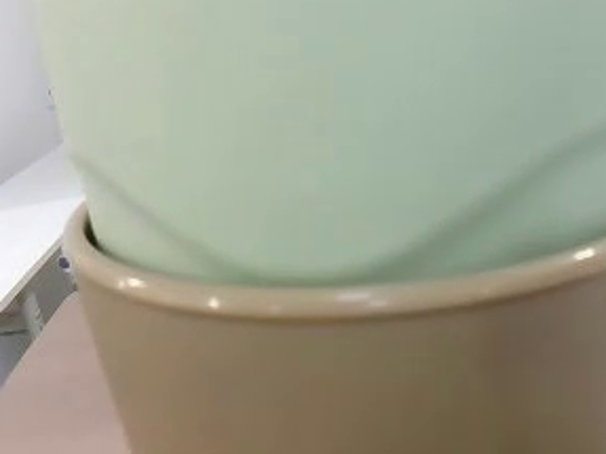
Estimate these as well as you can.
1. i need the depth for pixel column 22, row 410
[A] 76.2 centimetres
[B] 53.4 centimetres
A
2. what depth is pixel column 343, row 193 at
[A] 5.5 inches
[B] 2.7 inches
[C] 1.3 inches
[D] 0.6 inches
B
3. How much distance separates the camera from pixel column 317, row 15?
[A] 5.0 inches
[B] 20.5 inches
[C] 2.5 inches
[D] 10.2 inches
C
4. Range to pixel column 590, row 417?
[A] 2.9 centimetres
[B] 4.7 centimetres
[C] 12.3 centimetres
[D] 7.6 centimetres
D
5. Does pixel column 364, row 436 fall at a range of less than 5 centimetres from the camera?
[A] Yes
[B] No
B
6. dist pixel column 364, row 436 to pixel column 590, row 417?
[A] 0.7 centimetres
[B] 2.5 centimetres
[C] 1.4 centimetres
B
